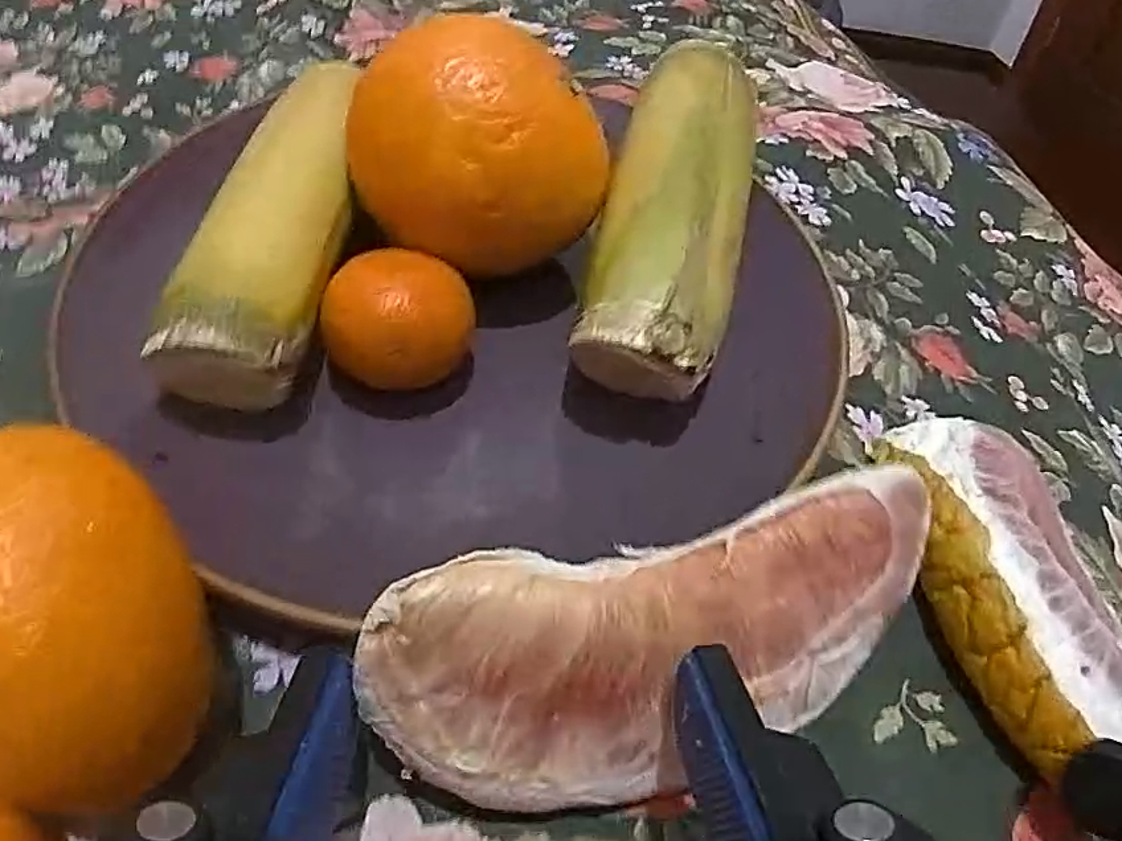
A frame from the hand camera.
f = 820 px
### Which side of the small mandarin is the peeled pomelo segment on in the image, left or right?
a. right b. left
a. right

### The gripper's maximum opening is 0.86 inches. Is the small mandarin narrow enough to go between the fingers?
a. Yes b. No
b. No

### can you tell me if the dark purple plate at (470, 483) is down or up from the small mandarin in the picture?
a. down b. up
a. down

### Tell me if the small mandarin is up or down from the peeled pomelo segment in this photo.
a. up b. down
a. up

